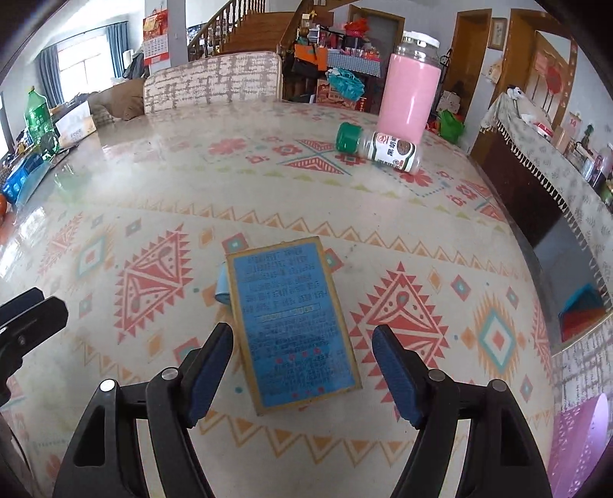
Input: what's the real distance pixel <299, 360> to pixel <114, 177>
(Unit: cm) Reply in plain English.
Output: Best guess: 35.2 cm.
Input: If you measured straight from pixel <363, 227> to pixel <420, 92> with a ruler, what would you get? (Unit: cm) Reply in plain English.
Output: Somewhere around 20.6 cm.
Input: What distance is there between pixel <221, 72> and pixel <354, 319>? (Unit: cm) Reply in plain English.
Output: 59.5 cm or so.
